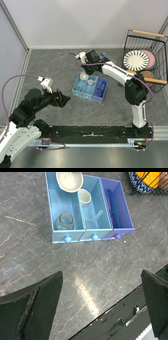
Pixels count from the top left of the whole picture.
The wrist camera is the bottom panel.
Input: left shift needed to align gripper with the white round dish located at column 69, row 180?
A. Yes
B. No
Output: A
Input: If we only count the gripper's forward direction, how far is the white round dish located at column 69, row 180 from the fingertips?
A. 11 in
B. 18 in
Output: A
